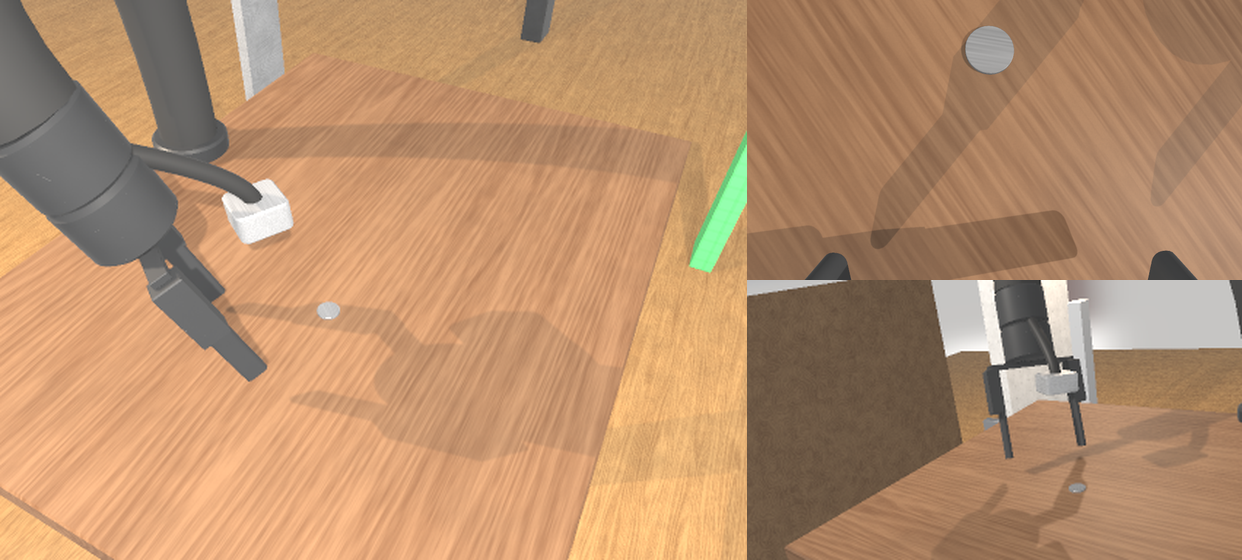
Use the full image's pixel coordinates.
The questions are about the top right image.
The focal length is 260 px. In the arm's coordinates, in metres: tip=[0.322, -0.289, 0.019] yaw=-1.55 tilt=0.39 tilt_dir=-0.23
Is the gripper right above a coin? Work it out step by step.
Coin: at (989, 50)
Where the gripper would land: (993, 253)
Gap right in the image ~ -0.001 m
Gap up in the image ~ 0.086 m
Image right, in the arm's axes = (cos(yaw), sin(yaw)) = (cos(-1.55), sin(-1.55)) = (0.021, -1.000)
Image up, in the arm's axes = (-sin(yaw), cos(yaw)) = (1.000, 0.021)
Move = gap right * image right + gap up * image up = -0.001 * (0.021, -1.000) + 0.086 * (1.000, 0.021) = (0.086, 0.003) m
New position = tip + move = (0.322, -0.289) + (0.086, 0.003) = (0.408, -0.286) m
Distance to move = sqrt(0.086**2 + 0.003**2) = 0.086 m
Lined up (within 0.02 m)? 0.086 >= 0.02, so no
